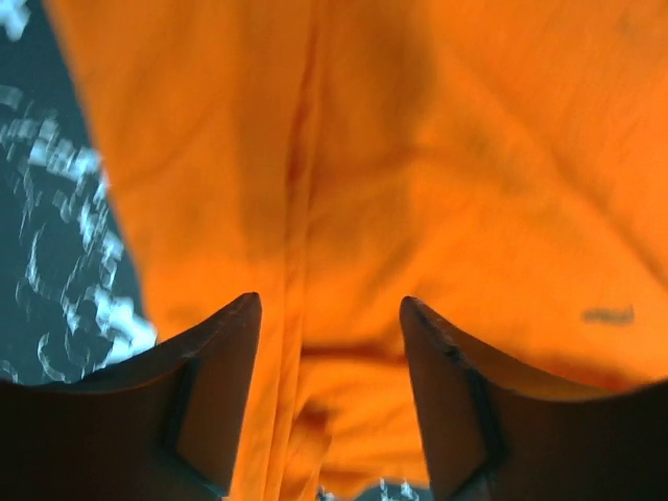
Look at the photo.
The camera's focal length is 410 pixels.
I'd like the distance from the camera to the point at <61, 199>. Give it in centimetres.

Approximately 16.0 cm.

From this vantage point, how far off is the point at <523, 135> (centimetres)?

Approximately 14.4 cm.

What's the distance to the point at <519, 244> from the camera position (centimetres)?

Approximately 16.7 cm.

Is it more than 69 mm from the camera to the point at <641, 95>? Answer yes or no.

Yes.

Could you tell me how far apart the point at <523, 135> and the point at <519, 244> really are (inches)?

Approximately 1.8 in.

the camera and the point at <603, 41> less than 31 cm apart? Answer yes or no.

Yes.

